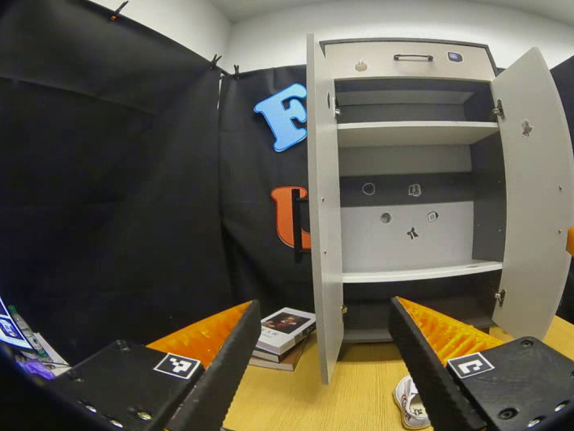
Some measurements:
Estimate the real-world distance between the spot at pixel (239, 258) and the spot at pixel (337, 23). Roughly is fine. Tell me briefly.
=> About 2159 millimetres, straight-line.
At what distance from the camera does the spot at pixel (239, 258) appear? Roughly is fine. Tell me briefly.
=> Maybe 1123 millimetres.
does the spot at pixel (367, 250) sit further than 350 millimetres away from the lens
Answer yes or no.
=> Yes
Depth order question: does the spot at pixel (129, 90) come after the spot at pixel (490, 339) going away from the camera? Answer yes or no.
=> Yes
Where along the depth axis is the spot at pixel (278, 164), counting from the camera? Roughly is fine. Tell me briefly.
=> Depth: 1081 millimetres.
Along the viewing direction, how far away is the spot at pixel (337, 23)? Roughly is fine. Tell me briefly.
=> About 1576 millimetres.
